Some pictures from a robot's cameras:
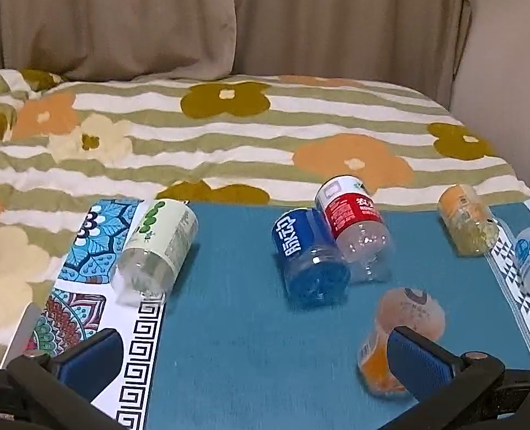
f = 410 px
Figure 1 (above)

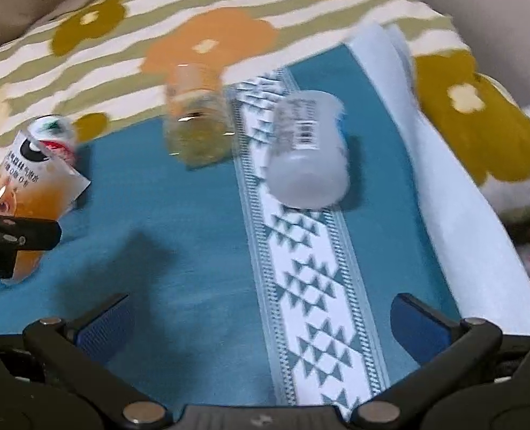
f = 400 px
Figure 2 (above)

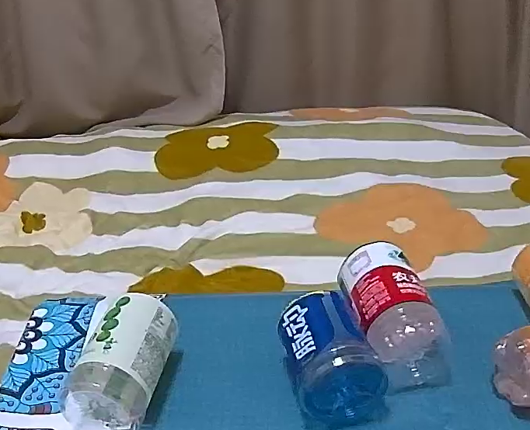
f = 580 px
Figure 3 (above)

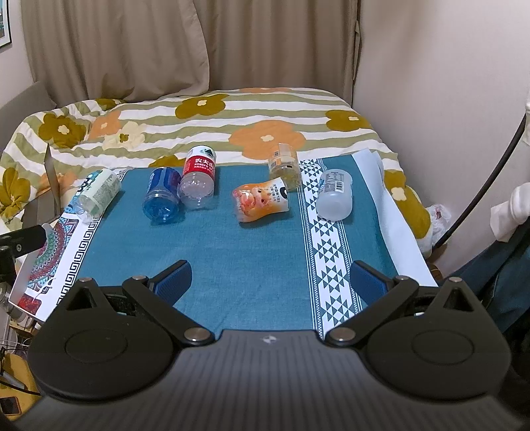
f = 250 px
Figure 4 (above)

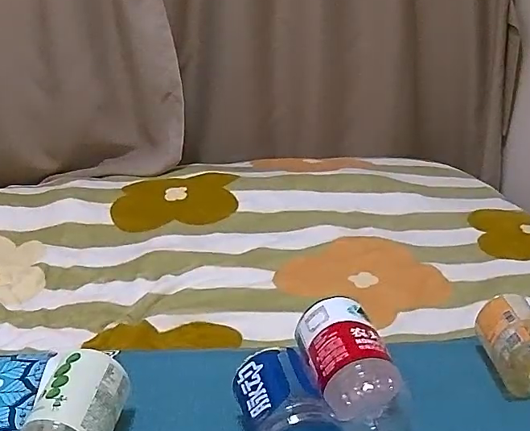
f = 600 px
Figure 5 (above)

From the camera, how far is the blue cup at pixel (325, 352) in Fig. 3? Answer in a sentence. The depth of the blue cup at pixel (325, 352) in Fig. 3 is 38.4 centimeters.
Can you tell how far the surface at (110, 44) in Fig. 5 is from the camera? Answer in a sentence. Judging by eye, the surface at (110, 44) in Fig. 5 is 136.2 centimeters from the camera.
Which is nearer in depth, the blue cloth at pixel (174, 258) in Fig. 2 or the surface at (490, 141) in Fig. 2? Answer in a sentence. The blue cloth at pixel (174, 258) in Fig. 2 and the surface at (490, 141) in Fig. 2 differ in depth, and the closer of them is the blue cloth at pixel (174, 258) in Fig. 2.
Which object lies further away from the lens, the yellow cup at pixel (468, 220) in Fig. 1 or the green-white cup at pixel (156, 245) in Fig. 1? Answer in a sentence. In terms of distance to the camera, between the yellow cup at pixel (468, 220) in Fig. 1 and the green-white cup at pixel (156, 245) in Fig. 1 the larger belongs to the yellow cup.
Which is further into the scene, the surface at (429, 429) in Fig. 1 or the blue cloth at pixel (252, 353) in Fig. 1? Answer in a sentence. Seen from the camera, of the surface at (429, 429) in Fig. 1 and the blue cloth at pixel (252, 353) in Fig. 1 the further one is the blue cloth at pixel (252, 353) in Fig. 1.
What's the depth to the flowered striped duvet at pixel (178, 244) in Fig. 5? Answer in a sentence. The z-distance from the camera to the flowered striped duvet at pixel (178, 244) in Fig. 5 is 110.0 centimeters.
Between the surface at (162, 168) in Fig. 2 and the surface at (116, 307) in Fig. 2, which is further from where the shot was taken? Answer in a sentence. For the surface at (116, 307) in Fig. 2 versus the surface at (162, 168) in Fig. 2, the deeper object is the surface at (162, 168) in Fig. 2.
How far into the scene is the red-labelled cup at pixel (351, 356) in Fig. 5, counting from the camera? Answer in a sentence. The depth of the red-labelled cup at pixel (351, 356) in Fig. 5 is 43.1 centimeters.
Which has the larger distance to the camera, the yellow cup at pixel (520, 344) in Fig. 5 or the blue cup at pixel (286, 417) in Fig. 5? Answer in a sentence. Comparing how far the yellow cup at pixel (520, 344) in Fig. 5 and the blue cup at pixel (286, 417) in Fig. 5 are from the camera, the farther is the yellow cup.
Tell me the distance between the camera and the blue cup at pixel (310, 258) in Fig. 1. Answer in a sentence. Looking through the camera, the blue cup at pixel (310, 258) in Fig. 1 is about 38.0 centimeters away.
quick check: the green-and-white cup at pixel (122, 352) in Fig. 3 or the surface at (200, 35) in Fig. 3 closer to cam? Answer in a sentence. Out of the green-and-white cup at pixel (122, 352) in Fig. 3 and the surface at (200, 35) in Fig. 3, closest to the camera is the green-and-white cup at pixel (122, 352) in Fig. 3.
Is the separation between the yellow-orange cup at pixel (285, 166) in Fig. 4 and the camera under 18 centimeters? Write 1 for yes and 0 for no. 0
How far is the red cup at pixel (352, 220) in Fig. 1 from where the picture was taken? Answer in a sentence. The estimated depth of the red cup at pixel (352, 220) in Fig. 1 from the camera is 42.9 centimeters.
